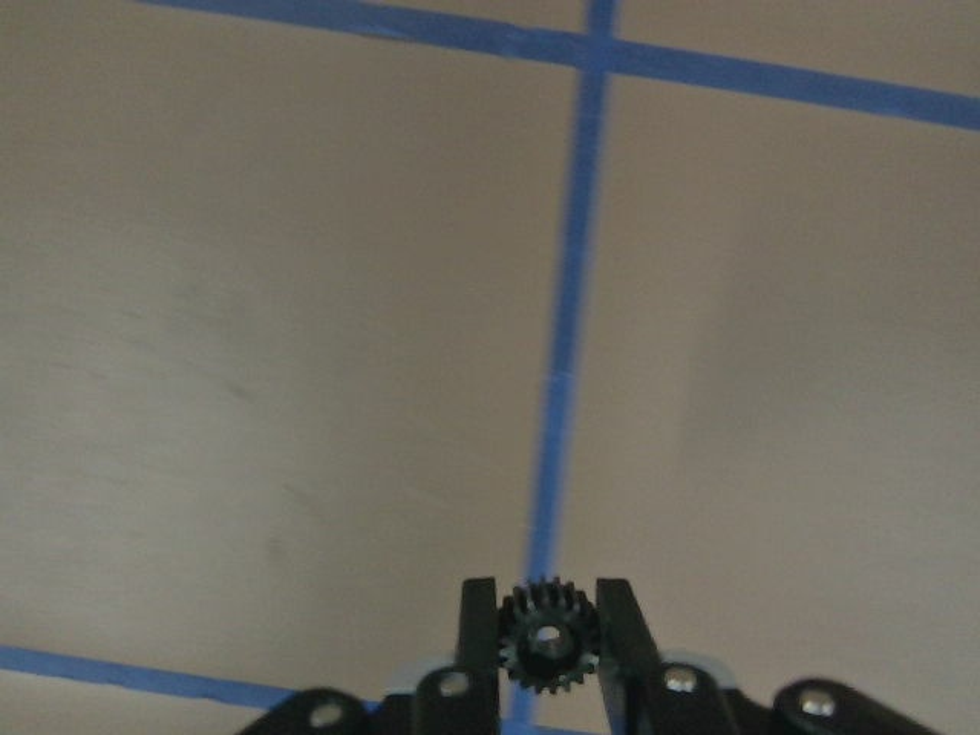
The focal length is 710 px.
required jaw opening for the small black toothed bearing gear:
1.8 cm
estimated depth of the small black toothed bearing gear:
13.7 cm
